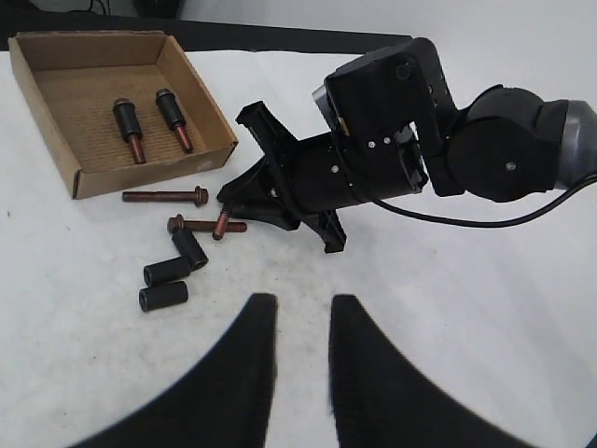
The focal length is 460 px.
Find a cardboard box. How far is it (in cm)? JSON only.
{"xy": [71, 75], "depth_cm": 45.4}
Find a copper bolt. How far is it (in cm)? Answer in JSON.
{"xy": [225, 215], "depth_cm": 42.4}
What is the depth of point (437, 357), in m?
0.463
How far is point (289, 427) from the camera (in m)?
0.359
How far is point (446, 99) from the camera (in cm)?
31.1
